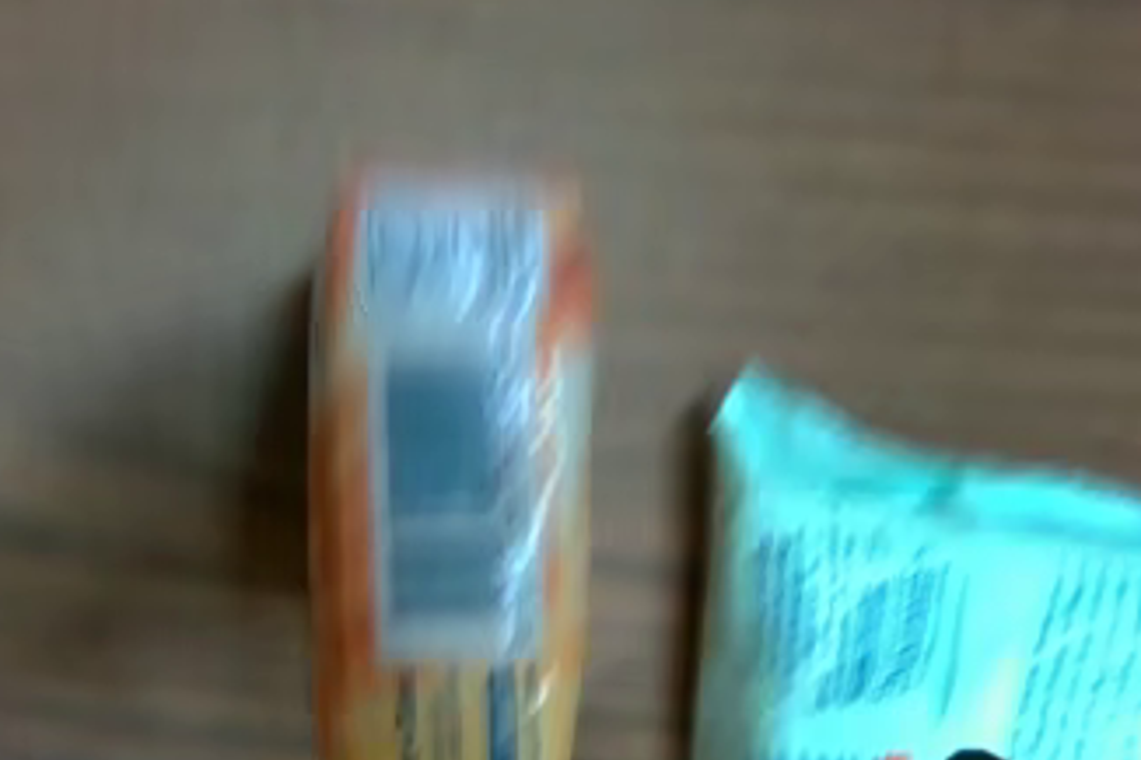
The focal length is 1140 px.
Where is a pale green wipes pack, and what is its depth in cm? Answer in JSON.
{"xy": [964, 604], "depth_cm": 14.6}
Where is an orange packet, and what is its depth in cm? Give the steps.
Position in the image: (453, 281)
Edges: (313, 555), (586, 555)
Size in pixels = 586 - 313 = 273 px
Real size ≈ 2.7 cm
Distance from the camera = focal length · real size / size in pixels = 1140 · 2.7 / 273 = 11.3 cm
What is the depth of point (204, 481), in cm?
15.7
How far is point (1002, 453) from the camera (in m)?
0.181
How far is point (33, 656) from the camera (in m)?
0.150
